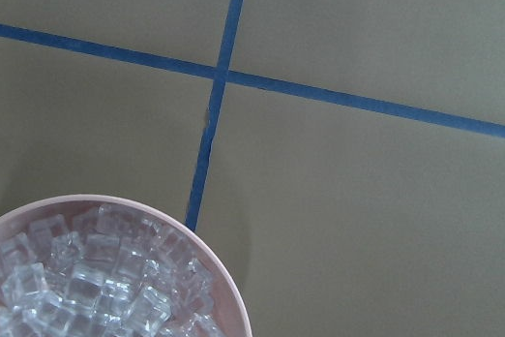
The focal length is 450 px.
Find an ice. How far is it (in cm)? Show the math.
Pixel: (149, 311)
Opposite edges: (136, 330), (161, 294)
Apparent span = √((161 - 136)² + (330 - 294)²) = 44 px
Physical span ≈ 3.0 cm
Depth = focal length · physical span / apparent span = 450 · 3.0 / 44 = 30.7 cm
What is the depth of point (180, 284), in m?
0.32
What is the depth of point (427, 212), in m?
0.37
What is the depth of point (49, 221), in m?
0.32
